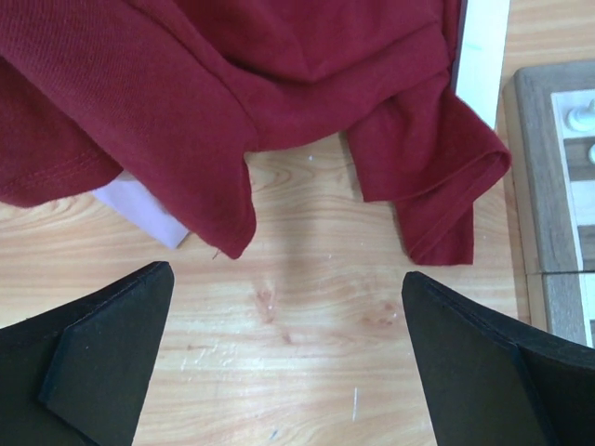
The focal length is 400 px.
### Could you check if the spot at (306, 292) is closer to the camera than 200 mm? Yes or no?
No

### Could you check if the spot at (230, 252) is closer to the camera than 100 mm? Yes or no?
No

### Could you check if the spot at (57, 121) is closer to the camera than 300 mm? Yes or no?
Yes

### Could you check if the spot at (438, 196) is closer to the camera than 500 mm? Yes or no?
Yes

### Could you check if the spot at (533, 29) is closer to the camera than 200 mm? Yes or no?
No

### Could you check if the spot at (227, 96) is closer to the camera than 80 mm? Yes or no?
No

